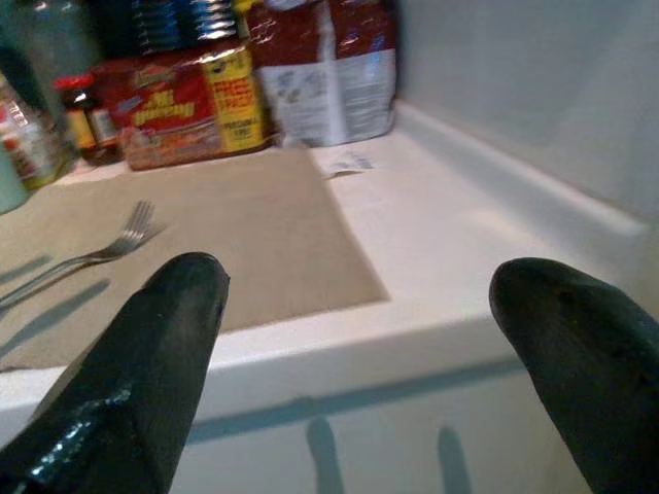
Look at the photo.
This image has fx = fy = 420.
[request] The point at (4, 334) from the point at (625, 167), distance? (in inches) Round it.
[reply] Around 14 inches.
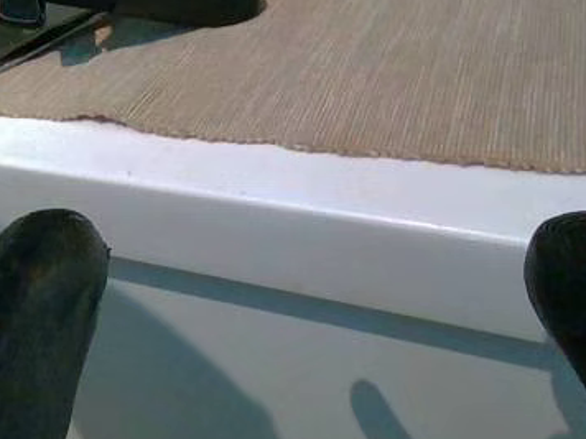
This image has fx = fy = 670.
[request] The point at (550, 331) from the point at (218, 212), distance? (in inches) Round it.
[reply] Around 4 inches.
